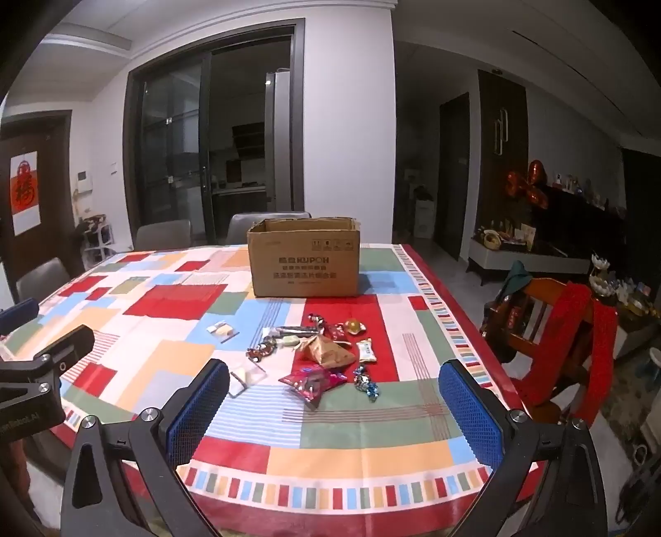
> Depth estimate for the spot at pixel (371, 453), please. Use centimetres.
About 23.7 centimetres.
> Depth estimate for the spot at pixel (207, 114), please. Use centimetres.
About 139.3 centimetres.
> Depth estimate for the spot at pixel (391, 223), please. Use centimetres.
About 167.1 centimetres.
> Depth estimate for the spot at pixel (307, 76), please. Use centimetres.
About 123.5 centimetres.
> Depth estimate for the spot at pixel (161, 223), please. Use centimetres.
About 99.5 centimetres.
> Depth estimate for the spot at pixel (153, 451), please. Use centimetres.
About 4.5 centimetres.
